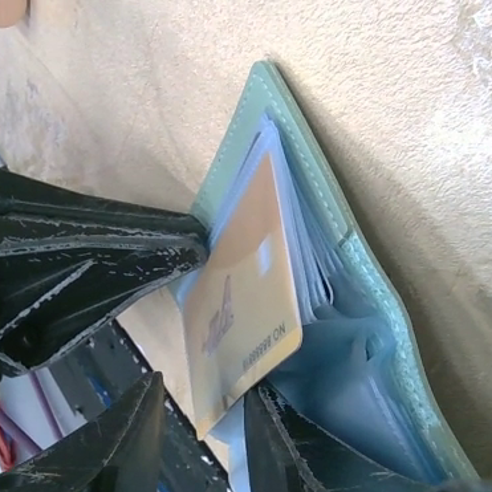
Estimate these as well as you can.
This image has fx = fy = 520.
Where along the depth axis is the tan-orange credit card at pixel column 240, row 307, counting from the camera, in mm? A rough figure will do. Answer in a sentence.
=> The tan-orange credit card at pixel column 240, row 307 sits about 144 mm away.
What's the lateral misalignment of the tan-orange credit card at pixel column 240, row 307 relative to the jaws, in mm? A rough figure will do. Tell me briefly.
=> 11 mm to the right.
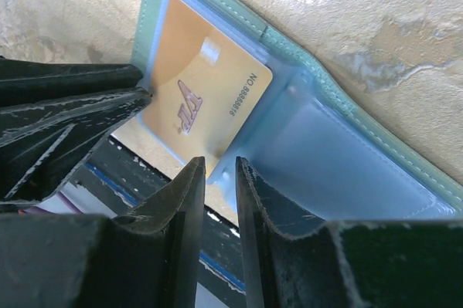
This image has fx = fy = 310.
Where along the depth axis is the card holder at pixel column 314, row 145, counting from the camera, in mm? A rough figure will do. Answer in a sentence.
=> The card holder at pixel column 314, row 145 sits about 119 mm away.
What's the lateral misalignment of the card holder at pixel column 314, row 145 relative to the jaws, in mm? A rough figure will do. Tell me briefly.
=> 38 mm to the right.
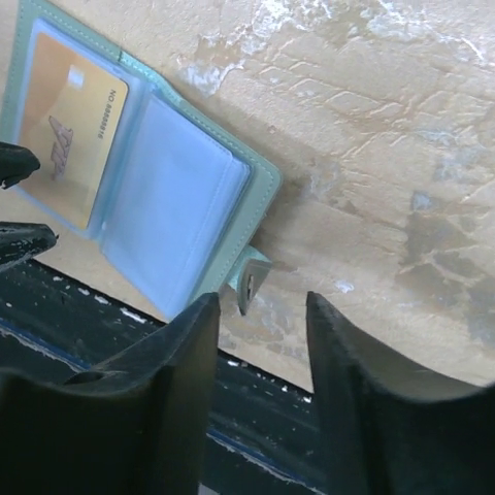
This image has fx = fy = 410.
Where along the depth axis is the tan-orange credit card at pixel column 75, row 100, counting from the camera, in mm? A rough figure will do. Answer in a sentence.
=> The tan-orange credit card at pixel column 75, row 100 sits about 194 mm away.
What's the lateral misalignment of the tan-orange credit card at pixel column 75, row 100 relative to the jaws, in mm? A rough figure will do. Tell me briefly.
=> 90 mm to the left.
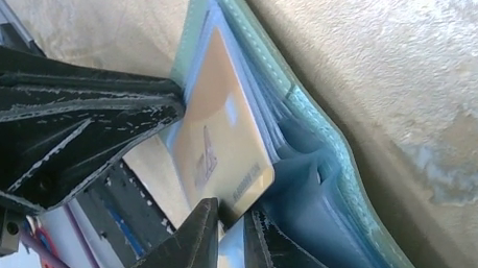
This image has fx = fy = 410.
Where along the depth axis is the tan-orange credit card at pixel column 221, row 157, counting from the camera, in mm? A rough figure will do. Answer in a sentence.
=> The tan-orange credit card at pixel column 221, row 157 sits about 145 mm away.
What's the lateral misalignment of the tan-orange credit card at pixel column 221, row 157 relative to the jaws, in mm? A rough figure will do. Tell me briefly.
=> 3 mm to the left.
